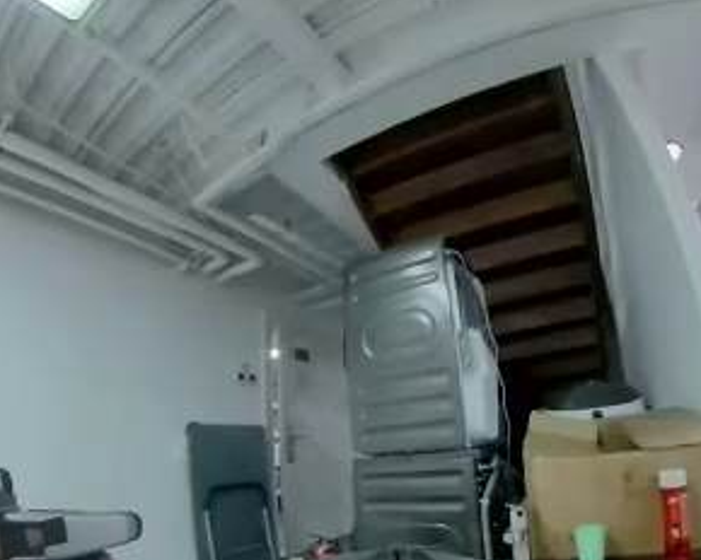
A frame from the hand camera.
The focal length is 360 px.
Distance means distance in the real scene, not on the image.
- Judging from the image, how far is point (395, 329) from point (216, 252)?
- 1.54 metres
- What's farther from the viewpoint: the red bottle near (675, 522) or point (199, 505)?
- point (199, 505)
